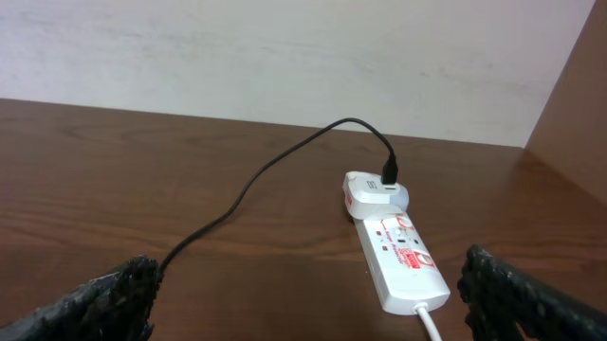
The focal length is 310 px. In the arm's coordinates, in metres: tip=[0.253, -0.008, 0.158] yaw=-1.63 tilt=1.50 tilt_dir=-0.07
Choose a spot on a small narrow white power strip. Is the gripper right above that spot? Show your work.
Small narrow white power strip: at (412, 288)
Where the gripper would land: below the picture
Offset right in the picture ≈ 0.113 m
Offset up in the picture ≈ 0.121 m
Picture right, in the arm's axes = (cos(yaw), sin(yaw)) = (cos(-1.63), sin(-1.63)) = (-0.059, -0.998)
Picture up, in the arm's axes = (-sin(yaw), cos(yaw)) = (0.998, -0.059)
Move = offset right · picture right + offset up · picture up = 0.113 · (-0.059, -0.998) + 0.121 · (0.998, -0.059) = (0.114, -0.120) m
Goal = tip + move = (0.253, -0.008) + (0.114, -0.120) = (0.367, -0.128) m
Distance to move = √(0.114² + (-0.120)²) = 0.166 m
Lined up (within 0.02 m)? 0.166 ≥ 0.02, so no
